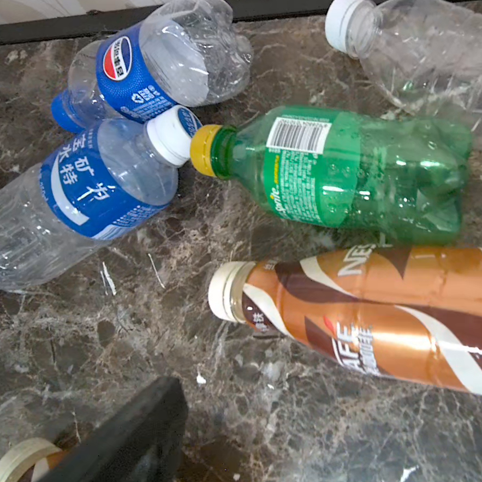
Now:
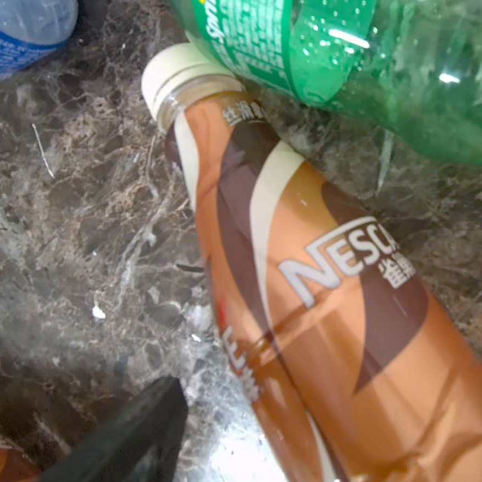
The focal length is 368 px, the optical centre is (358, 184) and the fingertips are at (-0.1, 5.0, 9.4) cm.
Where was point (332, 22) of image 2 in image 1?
[340, 196]
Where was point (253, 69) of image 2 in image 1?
[303, 220]
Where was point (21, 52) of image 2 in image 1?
[152, 211]
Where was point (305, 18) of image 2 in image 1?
[326, 197]
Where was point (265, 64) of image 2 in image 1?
[310, 218]
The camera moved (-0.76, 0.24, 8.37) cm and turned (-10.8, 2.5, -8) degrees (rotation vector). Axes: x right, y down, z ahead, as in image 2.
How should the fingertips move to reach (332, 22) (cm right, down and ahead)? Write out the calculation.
Same point in image 1: (340, 196)
Lens distortion: small, but non-square pixels can throw off triangulation
Depth ≈ 9.0 cm
Right of the camera ≈ -0.6 cm
Down from the camera ≈ -3.7 cm
From the fingertips = (right, down, depth) - fingertips = (-0.6, -3.7, 9.0) - (-0.1, 5.0, 9.4) = (-0.5, -8.7, -0.4) cm
Is that point where the fingertips would close? no
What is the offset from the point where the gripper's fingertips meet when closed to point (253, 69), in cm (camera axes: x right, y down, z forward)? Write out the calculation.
Same point in image 1: (303, 220)
Lens distortion: small, but non-square pixels can throw off triangulation
Depth ≈ 10.5 cm
Right of the camera ≈ -3.0 cm
Down from the camera ≈ -3.1 cm
From the fingertips = (right, down, depth) - fingertips = (-3.0, -3.1, 10.5) - (-0.1, 5.0, 9.4) = (-2.9, -8.1, 1.1) cm
Is that point where the fingertips would close? no
